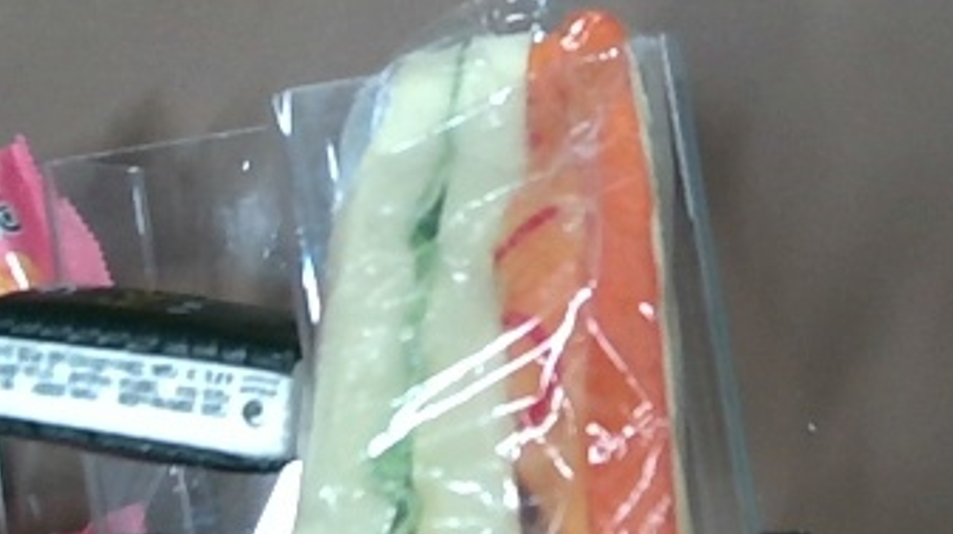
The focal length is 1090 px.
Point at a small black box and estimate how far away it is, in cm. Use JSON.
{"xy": [117, 374], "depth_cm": 21.8}
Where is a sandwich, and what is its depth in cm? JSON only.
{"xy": [487, 487], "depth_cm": 13.1}
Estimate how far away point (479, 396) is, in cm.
14.1
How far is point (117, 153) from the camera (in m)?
0.37
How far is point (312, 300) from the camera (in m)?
0.17
